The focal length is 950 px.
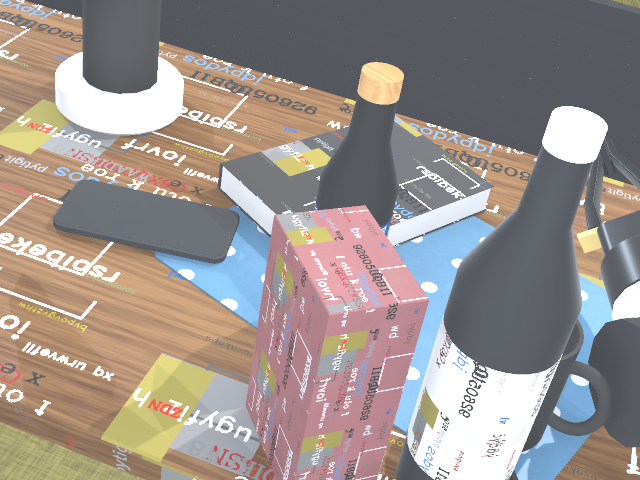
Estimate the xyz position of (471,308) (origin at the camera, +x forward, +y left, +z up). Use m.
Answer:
(0.553, -0.088, -0.040)

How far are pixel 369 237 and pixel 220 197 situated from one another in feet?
1.13

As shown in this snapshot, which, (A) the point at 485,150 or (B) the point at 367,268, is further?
(A) the point at 485,150

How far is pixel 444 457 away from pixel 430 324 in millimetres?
211

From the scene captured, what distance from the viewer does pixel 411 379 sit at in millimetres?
760

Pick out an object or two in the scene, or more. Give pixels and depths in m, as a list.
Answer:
- phone (148, 221): 0.857 m
- bottle (506, 321): 0.541 m

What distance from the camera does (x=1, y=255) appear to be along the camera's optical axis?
80.6 centimetres

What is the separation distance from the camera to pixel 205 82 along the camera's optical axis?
43.06 inches

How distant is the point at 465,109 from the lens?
1251 mm

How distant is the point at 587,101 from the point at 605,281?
0.48m

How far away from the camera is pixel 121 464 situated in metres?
0.68

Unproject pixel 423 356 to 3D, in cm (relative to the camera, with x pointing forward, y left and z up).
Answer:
(78.3, -8.5, -9.6)

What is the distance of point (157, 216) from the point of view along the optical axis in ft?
2.84

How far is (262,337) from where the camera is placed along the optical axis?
657mm

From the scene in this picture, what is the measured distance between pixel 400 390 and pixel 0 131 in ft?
1.79

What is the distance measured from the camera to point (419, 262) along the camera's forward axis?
34.75 inches

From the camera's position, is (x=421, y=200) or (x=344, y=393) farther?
(x=421, y=200)

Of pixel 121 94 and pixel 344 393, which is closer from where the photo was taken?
pixel 344 393
